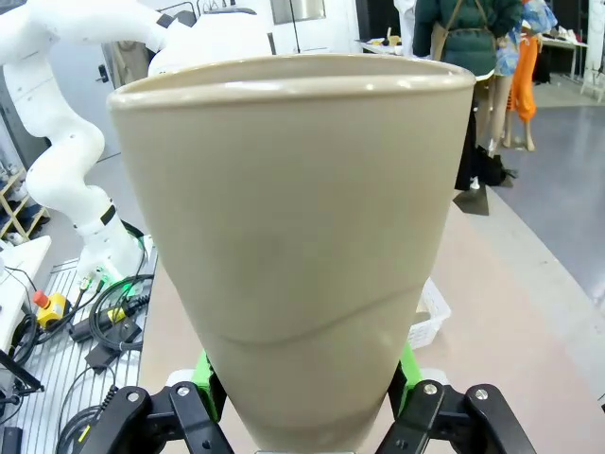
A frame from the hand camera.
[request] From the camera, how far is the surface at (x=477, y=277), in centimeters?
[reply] around 47.5 centimeters
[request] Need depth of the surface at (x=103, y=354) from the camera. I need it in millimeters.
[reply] around 614 millimeters
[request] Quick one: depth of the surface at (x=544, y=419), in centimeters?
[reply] around 29.4 centimeters
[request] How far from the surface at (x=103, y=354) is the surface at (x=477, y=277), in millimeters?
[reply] around 732 millimeters
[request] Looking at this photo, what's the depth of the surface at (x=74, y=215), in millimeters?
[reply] around 638 millimeters
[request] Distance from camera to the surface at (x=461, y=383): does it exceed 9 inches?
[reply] yes
